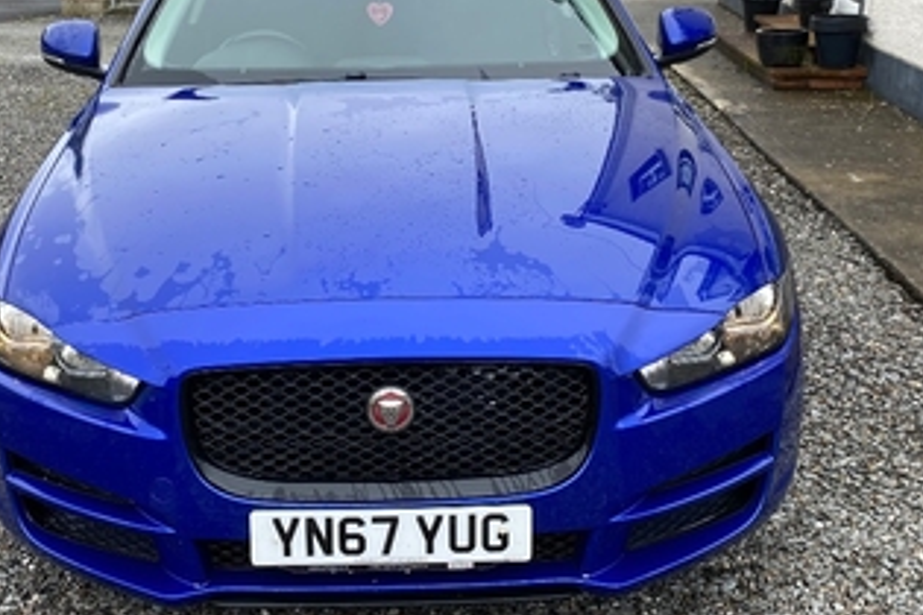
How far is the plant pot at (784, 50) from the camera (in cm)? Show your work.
Endpoints: (756, 47), (808, 47)
Real size: about 34.8 cm
Size in pixels = 808 - 756 = 52 px
Focal length: about 1290 px
Depth = focal length * real size / size in pixels = 1290 * 34.8 / 52 = 863.3 cm
